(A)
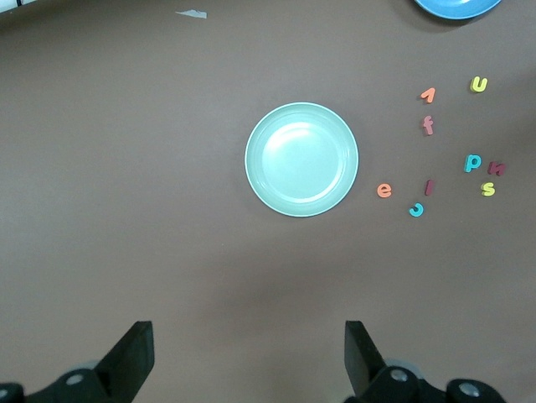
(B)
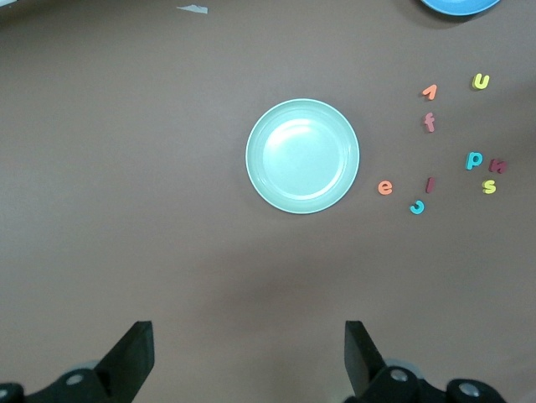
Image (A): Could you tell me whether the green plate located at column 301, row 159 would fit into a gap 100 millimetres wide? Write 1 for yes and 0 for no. 0
